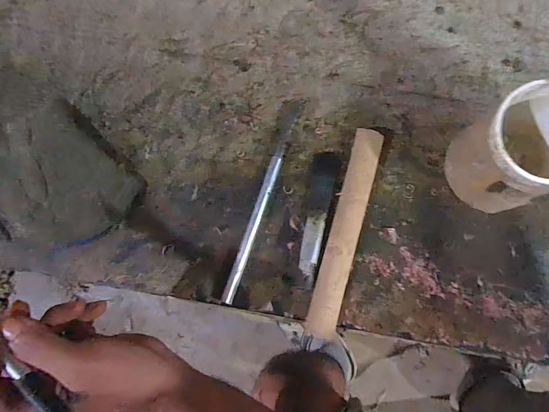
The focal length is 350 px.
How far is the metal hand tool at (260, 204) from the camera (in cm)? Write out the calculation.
Edge pixels: (294, 100), (226, 305)
Real size parallel to the image plane: about 24.1 cm
Size in the image = sqrt((294 - 226)^2 + (305 - 100)^2) = 216 px
Distance = focal length * real size / size in the image = 350 * 24.1 / 216 = 39.1 cm
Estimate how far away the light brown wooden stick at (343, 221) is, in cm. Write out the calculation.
Edge pixels: (368, 129), (317, 339)
Real size parallel to the image plane: about 23.7 cm
Size in the image = sqrt((368 - 317)^2 + (339 - 129)^2) = 216 px
Distance = focal length * real size / size in the image = 350 * 23.7 / 216 = 38.4 cm
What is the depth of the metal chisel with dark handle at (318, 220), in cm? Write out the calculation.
Edge pixels: (334, 153), (306, 284)
Real size parallel to the image plane: about 14.9 cm
Size in the image = sqrt((334 - 306)^2 + (284 - 153)^2) = 134 px
Distance = focal length * real size / size in the image = 350 * 14.9 / 134 = 38.9 cm
